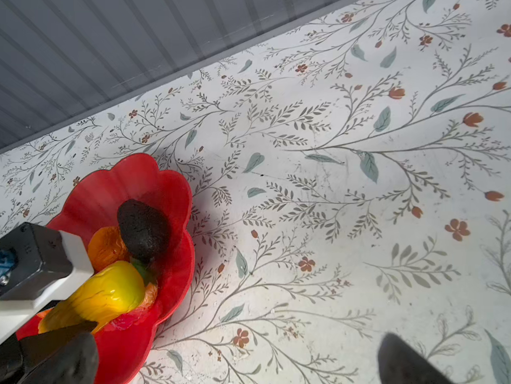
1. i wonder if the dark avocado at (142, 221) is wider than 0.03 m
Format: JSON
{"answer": true}
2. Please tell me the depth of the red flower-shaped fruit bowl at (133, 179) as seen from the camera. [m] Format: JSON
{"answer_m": 0.377}
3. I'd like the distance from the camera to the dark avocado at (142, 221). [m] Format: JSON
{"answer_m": 0.320}
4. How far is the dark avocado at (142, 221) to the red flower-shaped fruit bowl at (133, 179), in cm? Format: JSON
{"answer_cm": 7.9}
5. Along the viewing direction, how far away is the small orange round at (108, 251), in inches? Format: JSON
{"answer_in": 13.0}
